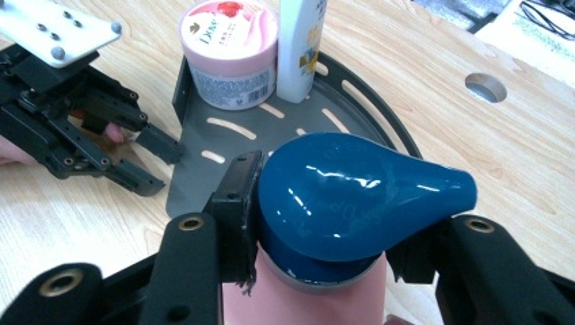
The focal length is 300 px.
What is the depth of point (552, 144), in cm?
31.9
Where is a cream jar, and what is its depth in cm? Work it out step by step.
Position in the image: (231, 52)
Opposite edges: (185, 54), (275, 54)
Size in the image = 275 - 185 = 90 px
Actual size ≈ 8.3 cm
Depth = focal length · actual size / size in the image = 300 · 8.3 / 90 = 27.7 cm
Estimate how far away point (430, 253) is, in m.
0.080
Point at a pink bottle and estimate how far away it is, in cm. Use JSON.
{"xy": [319, 290], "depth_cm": 8.3}
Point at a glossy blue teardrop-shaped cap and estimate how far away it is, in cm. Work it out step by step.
Position in the image: (353, 203)
Opposite edges: (259, 197), (476, 197)
Size in the image = 476 - 259 = 217 px
Actual size ≈ 5.2 cm
Depth = focal length · actual size / size in the image = 300 · 5.2 / 217 = 7.2 cm
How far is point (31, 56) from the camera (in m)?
0.178
